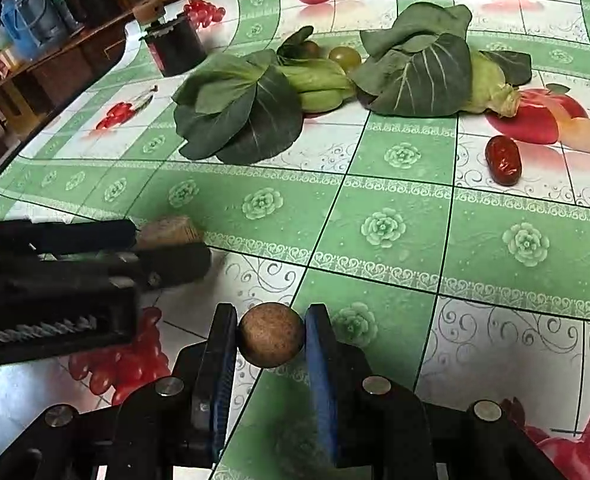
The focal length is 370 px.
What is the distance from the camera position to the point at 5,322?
72 millimetres

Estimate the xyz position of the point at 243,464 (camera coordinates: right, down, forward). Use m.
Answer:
(-0.018, 0.085, 0.118)

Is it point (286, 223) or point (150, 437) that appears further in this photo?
point (286, 223)

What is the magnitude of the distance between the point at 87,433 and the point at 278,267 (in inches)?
4.63

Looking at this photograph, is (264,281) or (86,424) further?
(264,281)

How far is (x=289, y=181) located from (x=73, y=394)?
16.7cm

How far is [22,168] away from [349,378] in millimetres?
455

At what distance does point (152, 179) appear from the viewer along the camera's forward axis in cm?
24.5

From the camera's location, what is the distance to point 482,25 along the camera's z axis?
26.7 cm

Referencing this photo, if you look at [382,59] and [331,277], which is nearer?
[331,277]

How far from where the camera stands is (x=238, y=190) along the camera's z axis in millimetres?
213

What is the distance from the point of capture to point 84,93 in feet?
1.49

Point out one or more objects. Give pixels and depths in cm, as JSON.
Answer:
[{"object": "fruit-print tablecloth", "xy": [529, 254], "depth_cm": 14.0}, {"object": "small round brown fruit", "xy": [271, 335], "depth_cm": 11.2}]

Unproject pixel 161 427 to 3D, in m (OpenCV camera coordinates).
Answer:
(-0.027, 0.040, 0.067)

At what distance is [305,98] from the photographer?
0.757 ft

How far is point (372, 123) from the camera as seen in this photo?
22.3cm

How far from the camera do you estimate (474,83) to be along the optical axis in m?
0.18

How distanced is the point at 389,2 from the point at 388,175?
242mm
